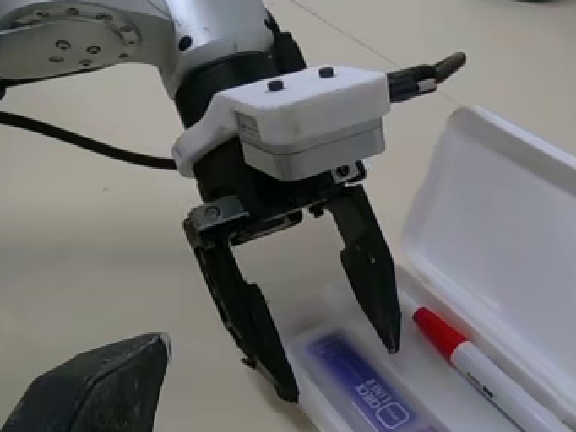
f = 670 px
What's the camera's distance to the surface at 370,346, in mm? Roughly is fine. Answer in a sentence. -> The surface at 370,346 appears at a camera distance of 324 mm.
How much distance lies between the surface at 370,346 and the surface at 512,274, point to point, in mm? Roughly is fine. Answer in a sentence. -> The distance separating the surface at 370,346 and the surface at 512,274 is roughly 77 mm.
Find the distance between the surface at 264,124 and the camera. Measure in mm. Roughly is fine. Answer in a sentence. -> Along the camera's viewing axis, the surface at 264,124 is 222 mm out.
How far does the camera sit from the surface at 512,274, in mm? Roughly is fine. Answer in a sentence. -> The image puts the surface at 512,274 at a depth of 300 mm.
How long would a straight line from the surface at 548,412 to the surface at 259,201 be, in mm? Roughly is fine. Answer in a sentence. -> distance from the surface at 548,412 to the surface at 259,201 is roughly 153 mm
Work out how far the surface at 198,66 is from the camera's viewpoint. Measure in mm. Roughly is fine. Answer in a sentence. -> Along the camera's viewing axis, the surface at 198,66 is 284 mm out.
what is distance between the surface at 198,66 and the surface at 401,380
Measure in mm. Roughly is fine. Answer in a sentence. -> The vector from the surface at 198,66 to the surface at 401,380 has a length of 167 mm.
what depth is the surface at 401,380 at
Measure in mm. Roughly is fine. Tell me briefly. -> The surface at 401,380 sits 304 mm from the camera.
